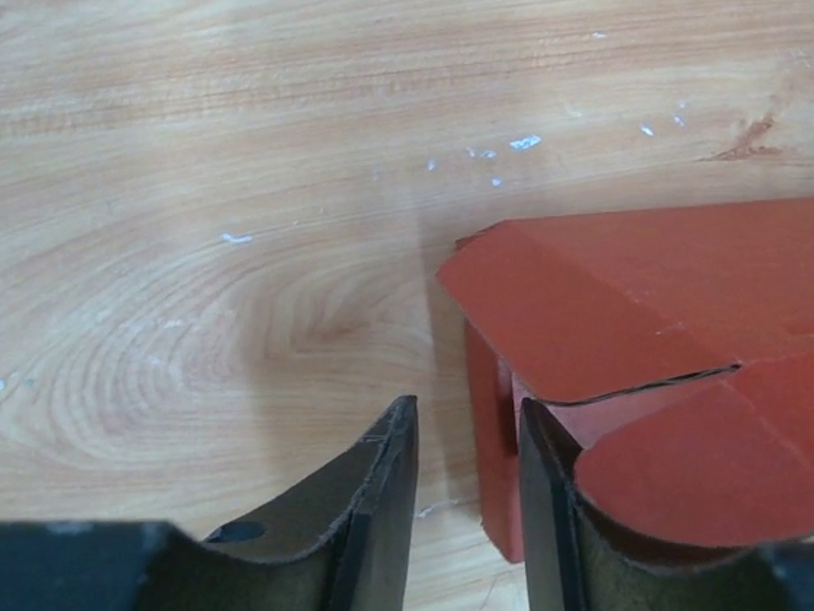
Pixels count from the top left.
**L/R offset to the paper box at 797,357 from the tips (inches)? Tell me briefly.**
Should be 2.0 inches to the right.

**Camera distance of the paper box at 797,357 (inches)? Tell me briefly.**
Close to 3.8 inches.

